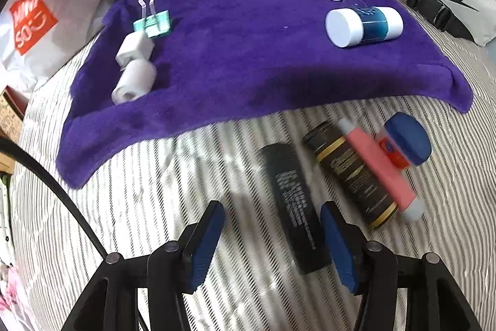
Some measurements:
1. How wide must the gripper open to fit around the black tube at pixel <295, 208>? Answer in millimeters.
About 21 millimeters.
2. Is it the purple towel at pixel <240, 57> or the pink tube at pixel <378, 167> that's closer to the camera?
The pink tube.
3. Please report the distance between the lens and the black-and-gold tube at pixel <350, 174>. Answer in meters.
About 0.123 meters.
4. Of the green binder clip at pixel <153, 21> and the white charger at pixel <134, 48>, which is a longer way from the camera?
The green binder clip.
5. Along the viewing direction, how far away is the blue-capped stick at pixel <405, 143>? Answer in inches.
About 4.2 inches.
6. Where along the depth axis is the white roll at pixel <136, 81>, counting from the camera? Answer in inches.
About 4.9 inches.
